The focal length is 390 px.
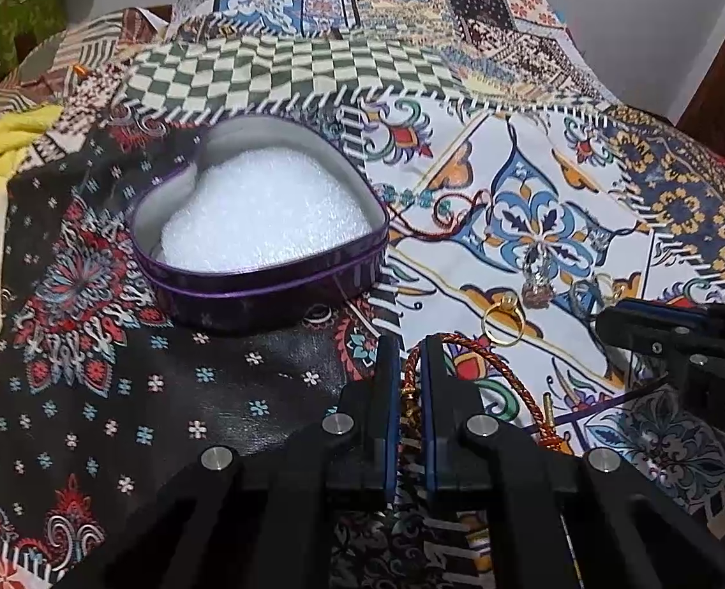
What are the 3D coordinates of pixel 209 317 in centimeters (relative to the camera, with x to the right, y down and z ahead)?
(-5.7, 0.9, 13.8)

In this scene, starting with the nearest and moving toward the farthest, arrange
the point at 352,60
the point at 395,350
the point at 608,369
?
the point at 395,350 < the point at 608,369 < the point at 352,60

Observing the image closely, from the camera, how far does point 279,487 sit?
0.07m

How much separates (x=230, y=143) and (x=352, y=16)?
45.1 centimetres

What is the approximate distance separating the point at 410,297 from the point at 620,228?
0.532ft

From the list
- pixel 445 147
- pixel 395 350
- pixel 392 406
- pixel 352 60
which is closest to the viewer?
pixel 392 406

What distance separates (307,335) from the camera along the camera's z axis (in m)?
0.15

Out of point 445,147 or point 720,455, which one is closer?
point 720,455

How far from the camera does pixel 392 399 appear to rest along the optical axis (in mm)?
93

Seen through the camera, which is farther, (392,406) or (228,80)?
(228,80)

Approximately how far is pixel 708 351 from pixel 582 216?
139 mm

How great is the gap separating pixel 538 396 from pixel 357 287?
0.281 ft

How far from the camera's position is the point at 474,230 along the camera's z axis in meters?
0.20

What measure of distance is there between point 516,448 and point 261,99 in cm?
23.6

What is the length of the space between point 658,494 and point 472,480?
3.7 centimetres

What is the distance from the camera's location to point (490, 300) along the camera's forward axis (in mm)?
172

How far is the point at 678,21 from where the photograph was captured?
43.31 inches

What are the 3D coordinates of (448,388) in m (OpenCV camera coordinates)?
(0.021, 0.024, 0.095)

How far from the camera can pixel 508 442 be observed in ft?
0.24

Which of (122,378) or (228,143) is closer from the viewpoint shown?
(122,378)

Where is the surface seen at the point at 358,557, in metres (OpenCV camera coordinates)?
(-0.004, 0.080, 0.100)

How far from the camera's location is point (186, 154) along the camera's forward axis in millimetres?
200

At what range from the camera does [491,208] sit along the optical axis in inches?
8.16
